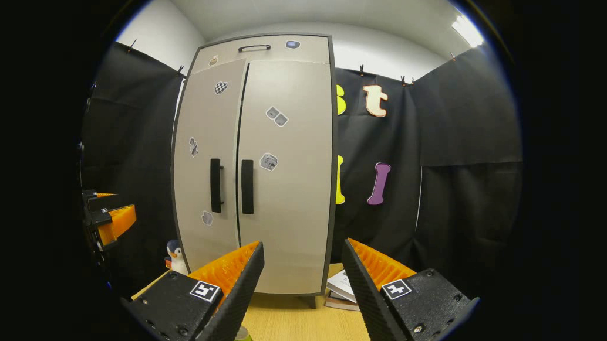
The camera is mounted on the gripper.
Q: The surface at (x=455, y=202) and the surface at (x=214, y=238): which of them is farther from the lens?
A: The surface at (x=455, y=202).
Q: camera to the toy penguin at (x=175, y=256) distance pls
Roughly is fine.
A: 49 cm.
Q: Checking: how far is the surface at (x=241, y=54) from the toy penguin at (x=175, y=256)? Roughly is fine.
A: 83 cm.
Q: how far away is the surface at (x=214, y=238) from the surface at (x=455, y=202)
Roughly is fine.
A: 118 cm.
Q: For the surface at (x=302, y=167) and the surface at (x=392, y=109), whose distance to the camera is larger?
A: The surface at (x=392, y=109).
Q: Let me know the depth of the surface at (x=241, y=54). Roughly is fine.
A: 49 cm.
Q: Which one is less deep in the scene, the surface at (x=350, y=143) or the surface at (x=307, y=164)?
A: The surface at (x=307, y=164).
